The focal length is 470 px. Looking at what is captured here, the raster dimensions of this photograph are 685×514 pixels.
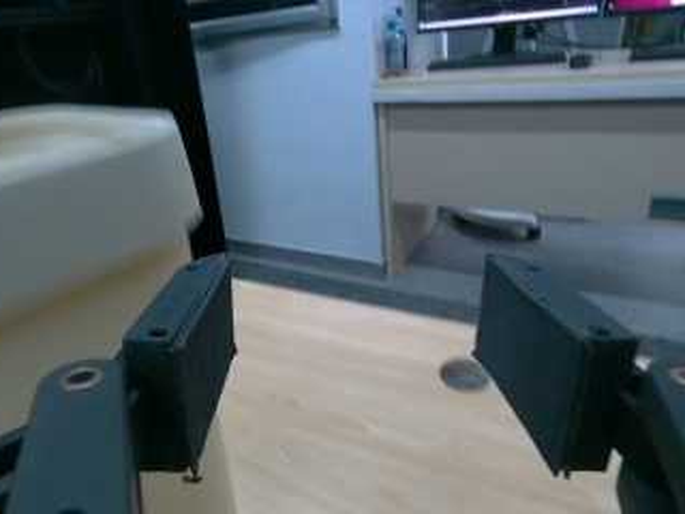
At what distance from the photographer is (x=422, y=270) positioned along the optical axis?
1856mm

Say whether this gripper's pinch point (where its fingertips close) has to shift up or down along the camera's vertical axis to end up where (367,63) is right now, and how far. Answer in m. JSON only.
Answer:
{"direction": "up", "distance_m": 0.617}

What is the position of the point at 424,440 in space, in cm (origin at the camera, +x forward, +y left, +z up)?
(40.2, -7.0, -15.7)

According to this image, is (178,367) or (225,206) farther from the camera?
(225,206)

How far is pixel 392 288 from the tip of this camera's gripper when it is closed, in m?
1.66

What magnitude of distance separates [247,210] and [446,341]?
5.133ft

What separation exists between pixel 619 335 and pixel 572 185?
1467 millimetres

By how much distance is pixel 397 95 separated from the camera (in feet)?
4.85

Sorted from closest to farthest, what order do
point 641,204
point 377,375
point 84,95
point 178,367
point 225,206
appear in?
1. point 178,367
2. point 377,375
3. point 641,204
4. point 84,95
5. point 225,206

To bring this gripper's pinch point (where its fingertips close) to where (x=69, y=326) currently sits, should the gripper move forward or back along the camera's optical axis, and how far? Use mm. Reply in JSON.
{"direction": "forward", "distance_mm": 28}

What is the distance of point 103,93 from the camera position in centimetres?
152.7

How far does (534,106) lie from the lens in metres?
1.33

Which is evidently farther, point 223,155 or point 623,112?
point 223,155

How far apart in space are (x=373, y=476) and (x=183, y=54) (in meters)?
1.48

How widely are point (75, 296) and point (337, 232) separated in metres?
1.68

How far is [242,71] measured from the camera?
166.8cm

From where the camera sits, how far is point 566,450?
0.244 ft

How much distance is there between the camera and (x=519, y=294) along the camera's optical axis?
0.278 feet

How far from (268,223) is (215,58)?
66.6 centimetres

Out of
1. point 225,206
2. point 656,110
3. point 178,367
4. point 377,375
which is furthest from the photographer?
point 225,206

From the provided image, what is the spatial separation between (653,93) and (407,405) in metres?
1.16

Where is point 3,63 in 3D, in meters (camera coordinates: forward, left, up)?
(1.253, 0.959, 0.548)

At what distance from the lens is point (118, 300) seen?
0.16m

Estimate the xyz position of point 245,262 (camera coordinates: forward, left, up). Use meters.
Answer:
(2.040, 0.433, -0.024)

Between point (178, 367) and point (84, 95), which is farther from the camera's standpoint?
point (84, 95)

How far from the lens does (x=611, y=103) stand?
4.076ft

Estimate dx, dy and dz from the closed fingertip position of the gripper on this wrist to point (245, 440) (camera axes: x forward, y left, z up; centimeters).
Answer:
(30.2, 9.1, -15.9)
